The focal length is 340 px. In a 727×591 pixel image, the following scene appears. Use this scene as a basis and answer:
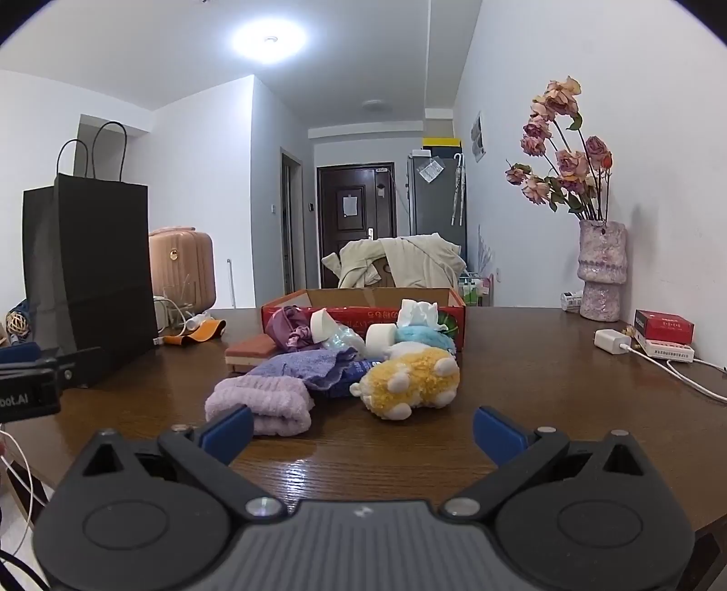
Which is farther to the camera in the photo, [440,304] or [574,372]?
[440,304]

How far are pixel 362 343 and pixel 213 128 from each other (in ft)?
10.913

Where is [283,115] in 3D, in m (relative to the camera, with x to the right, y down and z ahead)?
(-0.982, -2.528, 3.355)

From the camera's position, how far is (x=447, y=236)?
3.133 meters

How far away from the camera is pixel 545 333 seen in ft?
1.957

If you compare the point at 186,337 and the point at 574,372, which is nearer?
the point at 574,372

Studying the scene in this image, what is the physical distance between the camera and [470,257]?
2.951 metres

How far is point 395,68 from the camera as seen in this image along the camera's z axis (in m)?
2.575

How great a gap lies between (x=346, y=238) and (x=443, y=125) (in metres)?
2.203

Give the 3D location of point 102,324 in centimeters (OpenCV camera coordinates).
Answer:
(-42.4, -0.7, 42.3)

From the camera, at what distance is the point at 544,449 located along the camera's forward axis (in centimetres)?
7.5

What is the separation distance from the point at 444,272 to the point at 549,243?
0.450 metres

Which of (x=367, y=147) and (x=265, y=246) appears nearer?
(x=265, y=246)

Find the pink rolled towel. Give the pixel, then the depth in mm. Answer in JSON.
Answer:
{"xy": [261, 402], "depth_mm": 288}

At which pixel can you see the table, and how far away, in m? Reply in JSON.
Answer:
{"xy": [522, 387], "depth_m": 0.373}

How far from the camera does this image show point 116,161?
110.43 inches

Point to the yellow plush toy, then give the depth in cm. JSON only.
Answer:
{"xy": [411, 379], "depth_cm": 31.2}

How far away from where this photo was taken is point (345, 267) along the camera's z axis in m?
1.405

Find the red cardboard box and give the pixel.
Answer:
(363, 306)

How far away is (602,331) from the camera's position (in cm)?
48.2

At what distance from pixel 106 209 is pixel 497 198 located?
201.1 centimetres
